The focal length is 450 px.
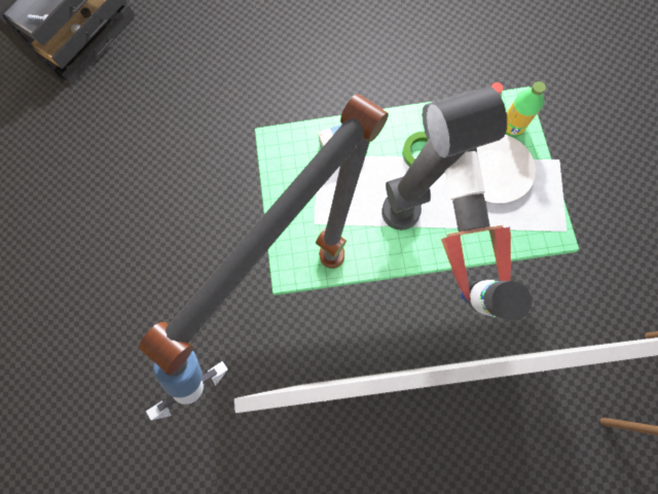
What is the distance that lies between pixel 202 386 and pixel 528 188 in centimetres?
97.2

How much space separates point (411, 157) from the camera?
127.9 centimetres

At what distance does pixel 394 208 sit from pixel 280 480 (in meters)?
1.18

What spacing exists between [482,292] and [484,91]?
31.4 cm

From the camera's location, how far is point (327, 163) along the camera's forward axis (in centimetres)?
69.5

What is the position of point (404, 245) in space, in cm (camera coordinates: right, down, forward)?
(20.4, -0.5, 123.8)

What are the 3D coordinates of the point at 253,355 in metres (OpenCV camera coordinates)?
(-0.305, 0.437, 1.827)

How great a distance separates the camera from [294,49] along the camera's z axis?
7.281 ft

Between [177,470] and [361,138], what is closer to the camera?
[361,138]

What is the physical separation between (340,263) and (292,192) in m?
0.54

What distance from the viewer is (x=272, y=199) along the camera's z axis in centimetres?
128.6

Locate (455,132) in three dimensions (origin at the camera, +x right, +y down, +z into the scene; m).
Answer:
(0.178, -0.161, 0.645)

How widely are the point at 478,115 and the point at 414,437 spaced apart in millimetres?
1414

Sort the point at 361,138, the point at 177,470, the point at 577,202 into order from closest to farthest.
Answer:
the point at 361,138
the point at 177,470
the point at 577,202

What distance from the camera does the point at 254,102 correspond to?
7.041 feet

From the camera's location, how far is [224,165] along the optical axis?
81.15 inches

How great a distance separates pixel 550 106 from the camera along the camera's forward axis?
209.2 cm

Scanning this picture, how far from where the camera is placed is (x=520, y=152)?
1.28 metres

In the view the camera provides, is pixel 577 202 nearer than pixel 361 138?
No

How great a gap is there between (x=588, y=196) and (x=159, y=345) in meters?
1.92

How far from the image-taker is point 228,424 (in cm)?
175.8

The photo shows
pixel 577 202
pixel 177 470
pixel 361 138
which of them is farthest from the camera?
pixel 577 202
